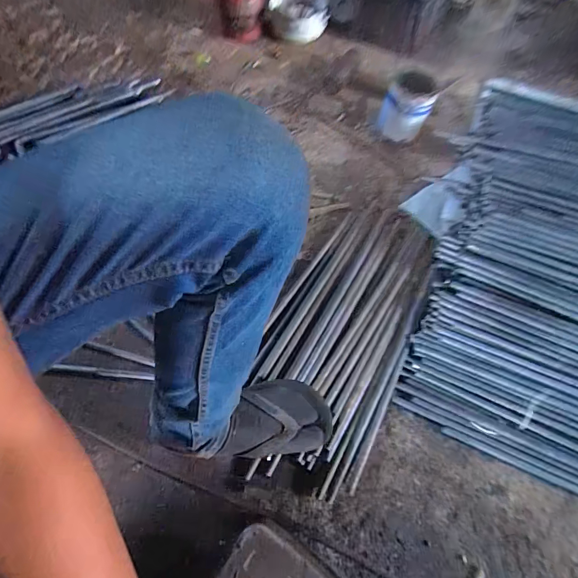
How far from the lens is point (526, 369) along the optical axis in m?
0.636

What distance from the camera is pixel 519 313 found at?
26.23 inches

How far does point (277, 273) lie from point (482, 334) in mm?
502

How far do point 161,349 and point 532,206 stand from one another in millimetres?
676

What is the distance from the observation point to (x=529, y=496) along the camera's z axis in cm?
57.2

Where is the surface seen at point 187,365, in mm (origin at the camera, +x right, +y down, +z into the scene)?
(-104, 78, 393)

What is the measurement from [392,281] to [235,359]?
428 mm

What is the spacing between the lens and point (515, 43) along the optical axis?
1239 millimetres

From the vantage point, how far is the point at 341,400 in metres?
0.624

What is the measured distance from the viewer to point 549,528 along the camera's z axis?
55.3cm

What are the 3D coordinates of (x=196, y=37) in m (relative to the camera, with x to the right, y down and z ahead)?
(-0.289, -0.783, 1.195)

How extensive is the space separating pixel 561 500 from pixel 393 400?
0.271m

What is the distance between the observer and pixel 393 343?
678 millimetres

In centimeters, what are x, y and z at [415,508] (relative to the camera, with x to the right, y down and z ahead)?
(18.7, 32.4, 56.7)

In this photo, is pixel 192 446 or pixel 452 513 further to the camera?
pixel 452 513

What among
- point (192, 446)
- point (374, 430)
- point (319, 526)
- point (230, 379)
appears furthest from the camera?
point (374, 430)

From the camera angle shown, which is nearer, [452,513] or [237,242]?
[237,242]

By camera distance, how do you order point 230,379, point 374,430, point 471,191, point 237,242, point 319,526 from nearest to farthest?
point 237,242, point 230,379, point 319,526, point 374,430, point 471,191

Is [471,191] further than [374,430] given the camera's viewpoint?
Yes

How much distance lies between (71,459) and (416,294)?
0.606 m

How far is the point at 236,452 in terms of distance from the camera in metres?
0.540

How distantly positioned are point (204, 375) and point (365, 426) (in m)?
0.332

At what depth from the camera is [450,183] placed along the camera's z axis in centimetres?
86.6
